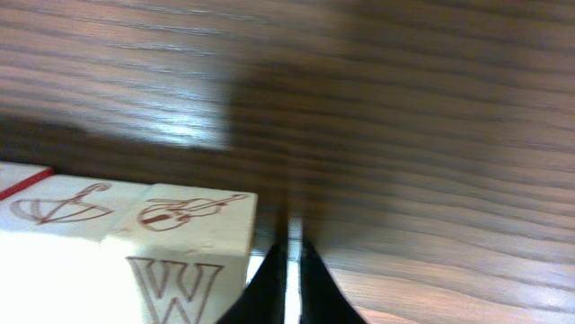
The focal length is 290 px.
spatial distance pixel (x=45, y=97) to pixel (x=138, y=238) (m):
0.049
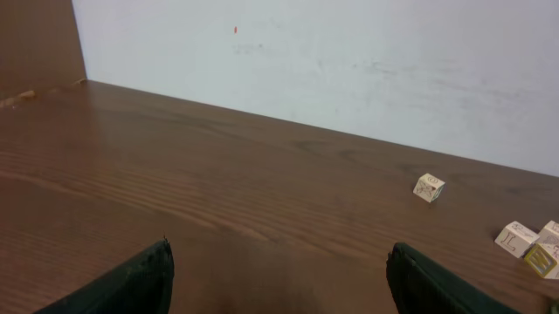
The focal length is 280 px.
spatial distance pixel (x=300, y=215) to pixel (x=277, y=263) (m):
0.084
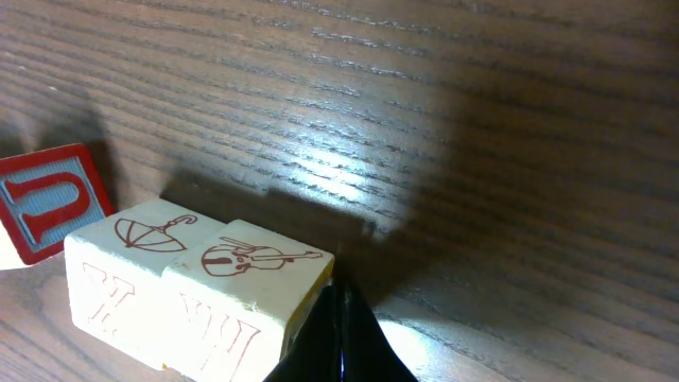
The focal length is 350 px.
spatial distance pixel (x=378, y=173) to pixel (x=422, y=154) (m):
0.011
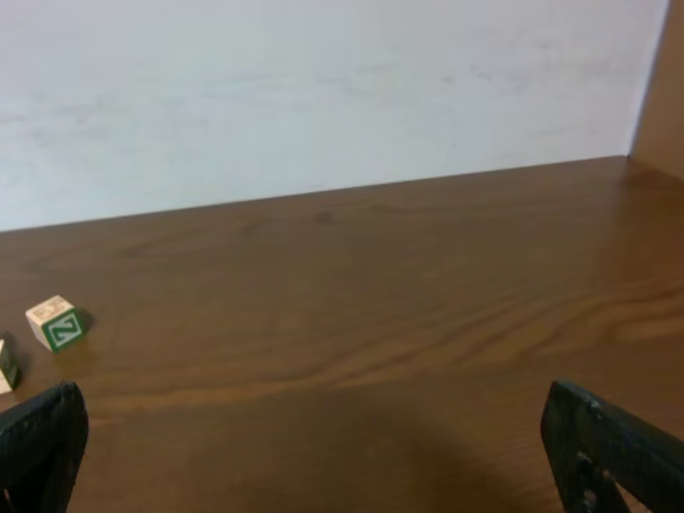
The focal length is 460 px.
spatial distance pixel (x=282, y=117) to pixel (x=140, y=261) (m):
0.249
